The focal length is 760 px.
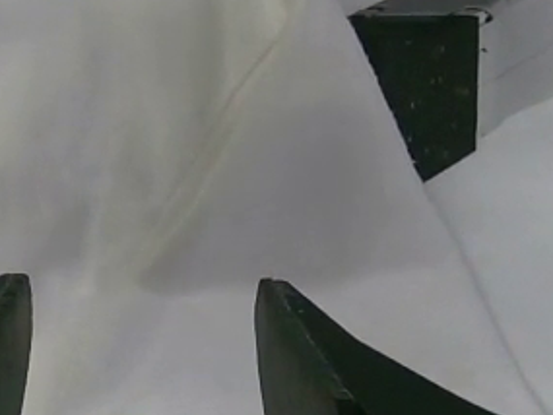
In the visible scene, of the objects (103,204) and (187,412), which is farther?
(187,412)

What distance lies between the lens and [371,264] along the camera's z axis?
7.61 inches

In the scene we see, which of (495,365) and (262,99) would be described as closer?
(262,99)

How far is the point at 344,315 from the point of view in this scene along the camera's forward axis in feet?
0.655

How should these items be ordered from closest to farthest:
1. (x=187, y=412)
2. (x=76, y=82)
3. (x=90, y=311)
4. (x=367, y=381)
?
(x=367, y=381) < (x=76, y=82) < (x=90, y=311) < (x=187, y=412)

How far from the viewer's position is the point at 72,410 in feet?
0.634

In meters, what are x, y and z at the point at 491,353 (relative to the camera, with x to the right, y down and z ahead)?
(0.057, 0.040, 0.216)

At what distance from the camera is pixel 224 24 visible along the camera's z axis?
0.158 m

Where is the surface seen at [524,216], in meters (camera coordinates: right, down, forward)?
(0.062, 0.002, 0.204)

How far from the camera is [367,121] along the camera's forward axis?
0.572 feet

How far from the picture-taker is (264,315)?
13.8 centimetres

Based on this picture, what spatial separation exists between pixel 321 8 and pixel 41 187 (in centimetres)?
7.3

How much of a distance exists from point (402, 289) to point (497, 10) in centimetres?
7.1

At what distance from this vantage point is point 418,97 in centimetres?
18.2

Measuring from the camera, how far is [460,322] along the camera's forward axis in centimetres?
20.9

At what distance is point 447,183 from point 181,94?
7.1 cm

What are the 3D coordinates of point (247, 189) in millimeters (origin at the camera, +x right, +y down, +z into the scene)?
(-7, -4, 175)

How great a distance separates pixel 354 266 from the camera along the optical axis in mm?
192

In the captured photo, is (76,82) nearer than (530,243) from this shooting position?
Yes

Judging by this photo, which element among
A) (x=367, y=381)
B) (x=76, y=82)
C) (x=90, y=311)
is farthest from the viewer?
(x=90, y=311)

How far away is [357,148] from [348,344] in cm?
7.5

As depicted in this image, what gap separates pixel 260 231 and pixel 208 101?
1.36 inches

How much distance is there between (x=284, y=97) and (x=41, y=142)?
0.177 ft
